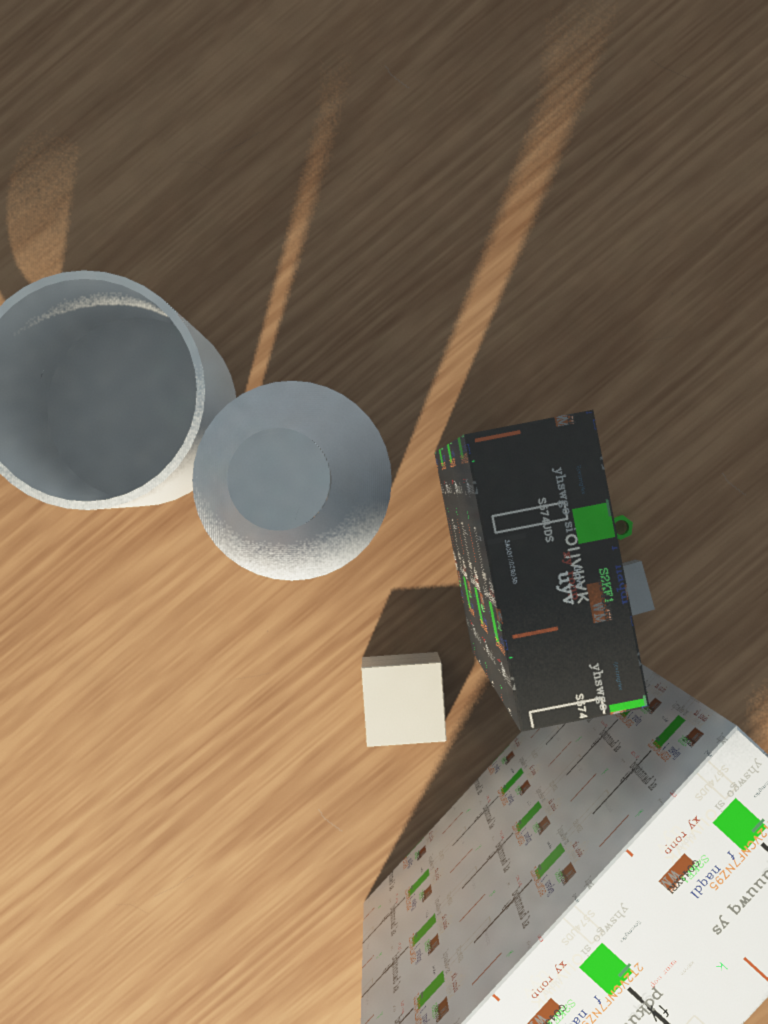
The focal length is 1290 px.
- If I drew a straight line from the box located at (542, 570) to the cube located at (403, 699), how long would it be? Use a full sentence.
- The direct distance between the box located at (542, 570) and the cube located at (403, 699) works out to 17.5 centimeters.
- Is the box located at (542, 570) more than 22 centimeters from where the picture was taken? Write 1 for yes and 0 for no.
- 1
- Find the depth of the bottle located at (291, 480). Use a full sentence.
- From the lens, the bottle located at (291, 480) is about 37.5 centimeters away.
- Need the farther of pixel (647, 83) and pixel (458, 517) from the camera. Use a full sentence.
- In terms of distance to the camera, between pixel (647, 83) and pixel (458, 517) the larger belongs to pixel (647, 83).
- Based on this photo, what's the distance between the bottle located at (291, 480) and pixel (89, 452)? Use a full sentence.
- From the bottle located at (291, 480) to pixel (89, 452) it is 22.2 centimeters.
